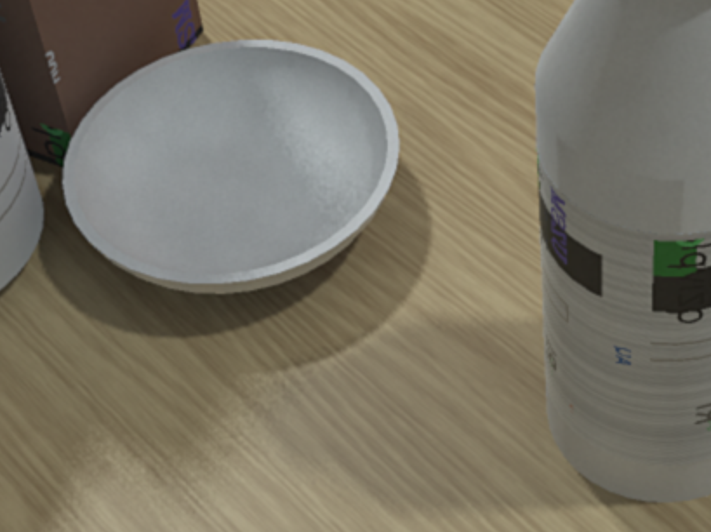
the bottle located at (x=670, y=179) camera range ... 34.3 centimeters
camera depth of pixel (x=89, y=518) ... 43.8 centimeters
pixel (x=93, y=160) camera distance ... 49.4 centimeters
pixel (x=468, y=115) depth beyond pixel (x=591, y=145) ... 16.7 centimeters
